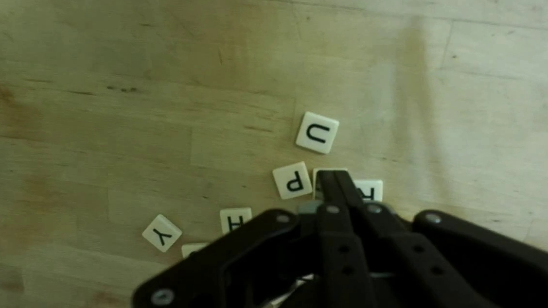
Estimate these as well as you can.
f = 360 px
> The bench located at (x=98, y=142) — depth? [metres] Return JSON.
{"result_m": 0.21}
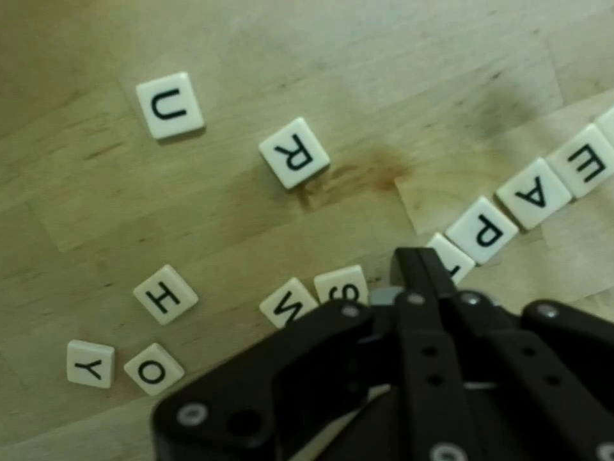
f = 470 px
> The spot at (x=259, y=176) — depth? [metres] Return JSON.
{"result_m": 0.17}
